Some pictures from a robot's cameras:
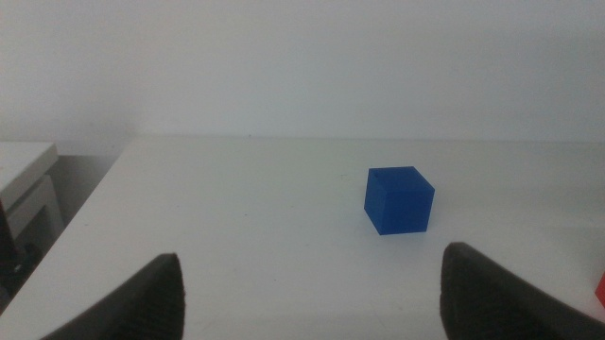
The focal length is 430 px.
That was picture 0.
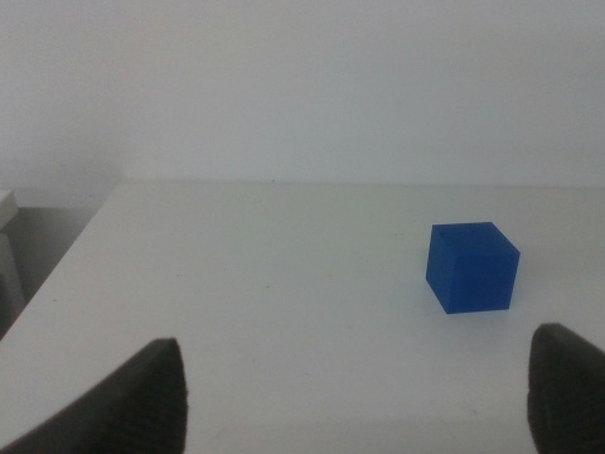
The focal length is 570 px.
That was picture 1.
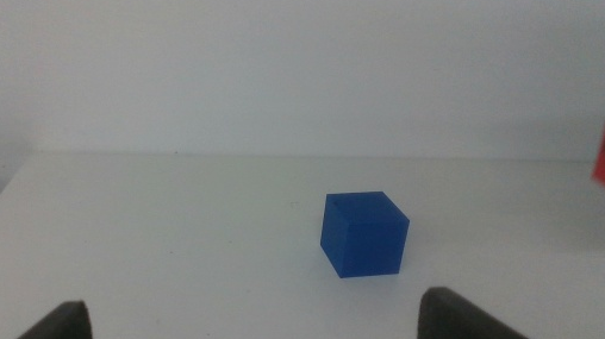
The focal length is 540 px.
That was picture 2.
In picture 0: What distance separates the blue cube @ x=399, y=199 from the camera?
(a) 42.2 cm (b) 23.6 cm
(a)

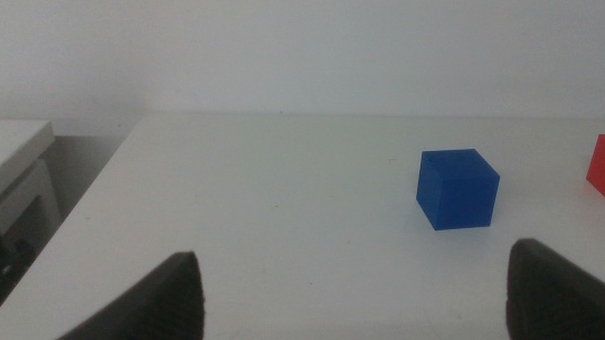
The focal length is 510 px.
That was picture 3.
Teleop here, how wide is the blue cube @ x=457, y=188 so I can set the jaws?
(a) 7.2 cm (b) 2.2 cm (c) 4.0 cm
(a)

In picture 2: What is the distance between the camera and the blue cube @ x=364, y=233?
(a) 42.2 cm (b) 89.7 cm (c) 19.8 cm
(a)

